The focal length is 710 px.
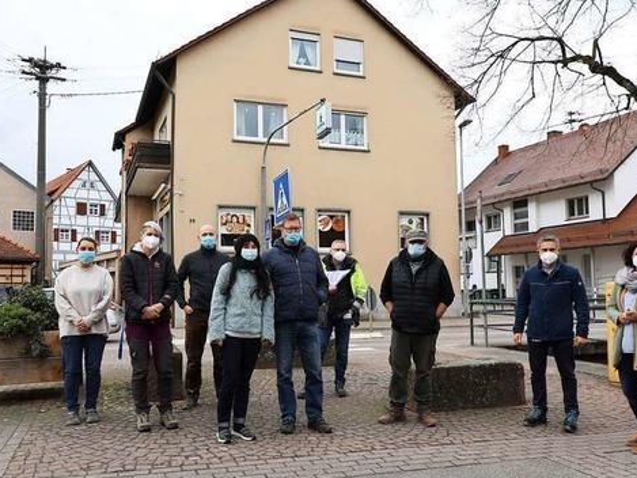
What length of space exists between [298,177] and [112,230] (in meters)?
40.1

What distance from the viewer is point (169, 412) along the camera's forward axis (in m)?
6.72

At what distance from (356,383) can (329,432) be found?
114 inches

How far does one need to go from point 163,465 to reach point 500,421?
336 cm

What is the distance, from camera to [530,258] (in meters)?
35.8

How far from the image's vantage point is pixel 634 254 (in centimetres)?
609

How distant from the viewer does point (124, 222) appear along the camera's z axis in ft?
100

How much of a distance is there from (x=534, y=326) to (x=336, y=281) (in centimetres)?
245

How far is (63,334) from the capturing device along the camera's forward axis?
6.90 meters

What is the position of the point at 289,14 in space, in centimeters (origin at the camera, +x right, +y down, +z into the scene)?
(-99, -779, 2476)

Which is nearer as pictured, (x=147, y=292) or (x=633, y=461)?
(x=633, y=461)

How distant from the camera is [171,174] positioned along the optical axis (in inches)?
896

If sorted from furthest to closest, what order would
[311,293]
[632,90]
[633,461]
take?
[632,90], [311,293], [633,461]

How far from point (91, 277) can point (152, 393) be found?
4.43 feet

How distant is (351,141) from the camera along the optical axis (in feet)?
82.6

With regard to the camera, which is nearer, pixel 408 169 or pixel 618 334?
pixel 618 334

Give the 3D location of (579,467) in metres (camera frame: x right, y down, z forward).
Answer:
(1.95, 1.71, 5.33)

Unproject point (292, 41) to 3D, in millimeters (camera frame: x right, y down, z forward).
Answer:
(-898, -6853, 24751)

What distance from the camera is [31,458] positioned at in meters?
5.57

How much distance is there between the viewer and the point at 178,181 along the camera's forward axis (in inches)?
888

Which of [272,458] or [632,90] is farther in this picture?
[632,90]

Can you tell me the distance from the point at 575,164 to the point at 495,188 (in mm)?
6154

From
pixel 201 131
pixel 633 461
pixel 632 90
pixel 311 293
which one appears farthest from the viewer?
pixel 201 131
